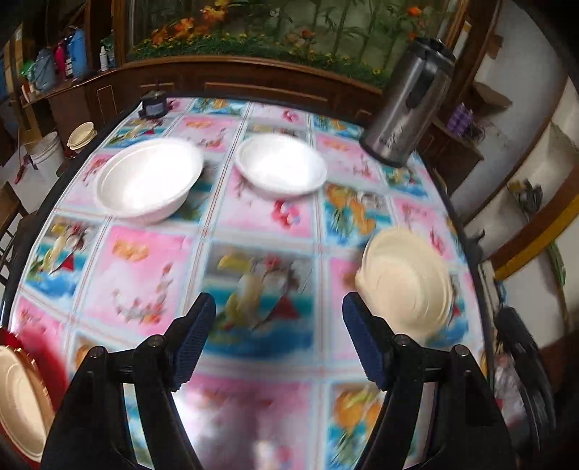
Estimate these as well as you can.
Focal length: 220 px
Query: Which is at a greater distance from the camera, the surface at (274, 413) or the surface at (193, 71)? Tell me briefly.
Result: The surface at (193, 71), I'd say.
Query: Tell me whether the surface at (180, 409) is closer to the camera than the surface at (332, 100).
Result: yes
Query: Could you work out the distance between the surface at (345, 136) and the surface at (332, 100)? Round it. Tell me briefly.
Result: Around 77 centimetres, point to point.
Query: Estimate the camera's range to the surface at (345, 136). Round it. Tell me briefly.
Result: Somewhere near 48 centimetres.
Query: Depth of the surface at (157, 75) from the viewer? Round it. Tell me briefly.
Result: About 86 centimetres from the camera.
